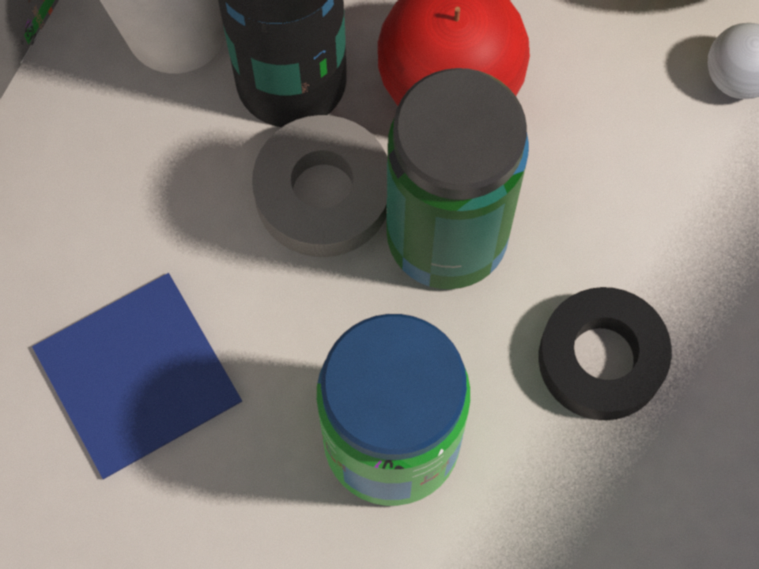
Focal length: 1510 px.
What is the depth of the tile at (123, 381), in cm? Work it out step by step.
Physical size ≈ 7.8 cm
Edges: (67, 413), (204, 336)
Size in the image = sqrt((204 - 67)^2 + (413 - 336)^2) = 157 px
Depth = focal length * physical size / size in the image = 1510 * 7.8 / 157 = 75.0 cm
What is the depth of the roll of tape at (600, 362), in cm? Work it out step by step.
Physical size ≈ 6.6 cm
Edges: (580, 415), (629, 292)
Size in the image = sqrt((629 - 580)^2 + (415 - 292)^2) = 132 px
Depth = focal length * physical size / size in the image = 1510 * 6.6 / 132 = 75.5 cm
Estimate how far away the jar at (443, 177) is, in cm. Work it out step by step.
Physical size ≈ 6.0 cm
Edges: (387, 177), (522, 179)
Size in the image = sqrt((522 - 387)^2 + (179 - 177)^2) = 135 px
Depth = focal length * physical size / size in the image = 1510 * 6.0 / 135 = 67.1 cm
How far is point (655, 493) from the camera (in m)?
0.738
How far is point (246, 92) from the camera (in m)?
0.779
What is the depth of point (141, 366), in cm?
75.5
